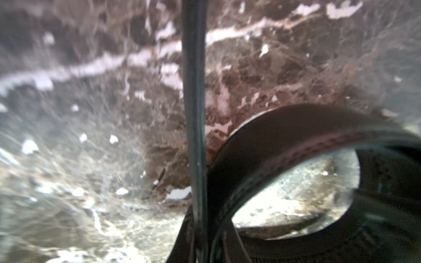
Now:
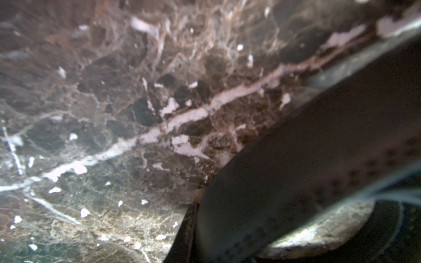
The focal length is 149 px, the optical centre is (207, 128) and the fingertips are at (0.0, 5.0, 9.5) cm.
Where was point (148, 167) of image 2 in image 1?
[129, 94]
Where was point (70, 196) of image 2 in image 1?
[17, 120]
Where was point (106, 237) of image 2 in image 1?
[49, 187]
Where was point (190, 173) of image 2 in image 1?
[172, 109]
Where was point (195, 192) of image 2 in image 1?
[173, 133]
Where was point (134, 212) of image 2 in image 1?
[97, 153]
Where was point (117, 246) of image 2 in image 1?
[61, 203]
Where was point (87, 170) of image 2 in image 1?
[54, 87]
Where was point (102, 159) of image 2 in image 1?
[77, 75]
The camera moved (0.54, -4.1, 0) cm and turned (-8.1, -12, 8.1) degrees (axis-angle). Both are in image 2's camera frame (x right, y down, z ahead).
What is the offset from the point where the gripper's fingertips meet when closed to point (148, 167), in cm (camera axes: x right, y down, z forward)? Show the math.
Same point in image 1: (129, 94)
Lens distortion: small
Corrected for the turn = (129, 94) rotated by (8.1, 12, -8.1) degrees = (158, 84)
Disparity in y = 84 - 167 = -83 px
Pixels from centre = 84 - 128 = -44 px
Depth = (focal length · move down - pixels from centre · move ahead) / disparity = (149 · (-4.1) - (-44) · 0) / (-83) = (-610.9 - 0) / (-83) = -610.9 / (-83) = 7.4 cm
Right of the camera = (x - centre x) · depth / focal length = (148 - 207) · 7.4 / 149 = -2.9 cm
Down from the camera = (y - centre y) · depth / focal length = (167 - 128) · 7.4 / 149 = 1.9 cm
Offset = (right, down, depth) - fingertips = (-2.9, 1.9, 7.4) - (0.0, 5.0, 9.5) = (-2.9, -3.1, -2.1) cm
Is that point where the fingertips would close? no
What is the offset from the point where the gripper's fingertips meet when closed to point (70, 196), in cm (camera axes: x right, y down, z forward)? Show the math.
Same point in image 1: (17, 120)
Lens distortion: small
Corrected for the turn = (17, 120) rotated by (8.1, 12, -8.1) degrees = (81, 122)
Disparity in y = 122 - 196 = -74 px
Pixels from centre = 122 - 128 = -6 px
Depth = (focal length · move down - pixels from centre · move ahead) / disparity = (149 · (-4.1) - (-6) · 0) / (-74) = (-610.9 - 0) / (-74) = -610.9 / (-74) = 8.3 cm
Right of the camera ≈ -7.6 cm
Down from the camera ≈ 3.6 cm
Offset = (right, down, depth) - fingertips = (-7.6, 3.6, 8.3) - (0.0, 5.0, 9.5) = (-7.6, -1.4, -1.2) cm
Is that point where the fingertips would close? no
